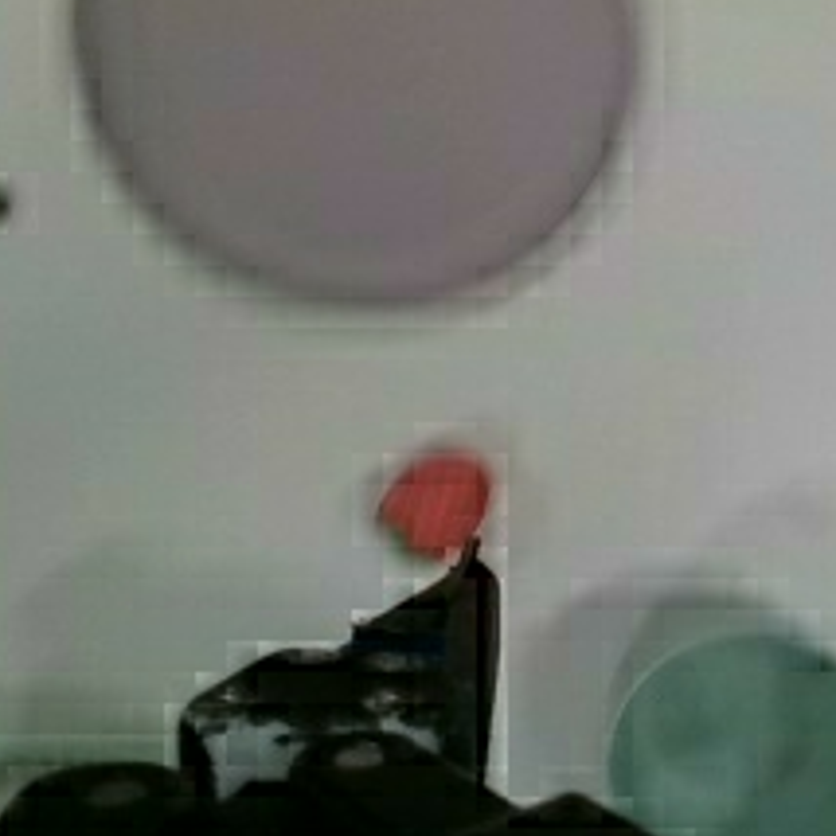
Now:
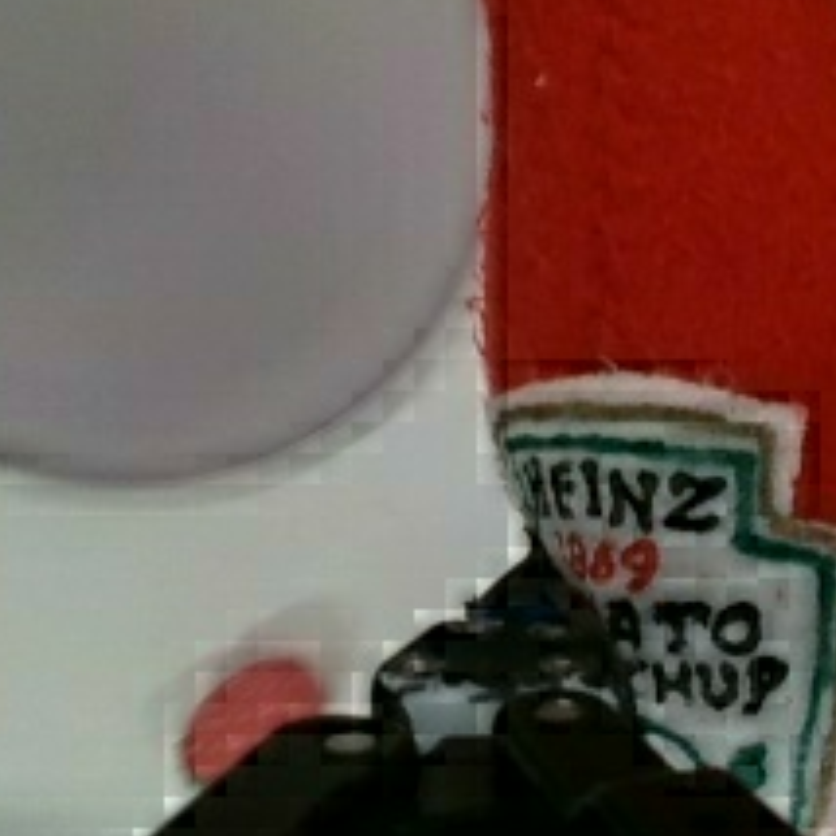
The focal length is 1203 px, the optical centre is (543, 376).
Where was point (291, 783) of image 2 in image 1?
on the gripper
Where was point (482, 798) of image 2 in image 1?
on the gripper
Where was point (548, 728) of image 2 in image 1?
on the gripper
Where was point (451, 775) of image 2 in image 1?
on the gripper
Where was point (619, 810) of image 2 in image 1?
on the gripper
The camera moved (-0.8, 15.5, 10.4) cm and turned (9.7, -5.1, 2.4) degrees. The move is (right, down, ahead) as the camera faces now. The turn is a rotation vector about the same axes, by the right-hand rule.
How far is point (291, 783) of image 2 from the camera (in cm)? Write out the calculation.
Same point in image 1: it moves with the camera, so can't triangulate
Depth ≈ 9.8 cm
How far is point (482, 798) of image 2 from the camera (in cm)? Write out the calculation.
Same point in image 1: it moves with the camera, so can't triangulate
Depth ≈ 10.6 cm
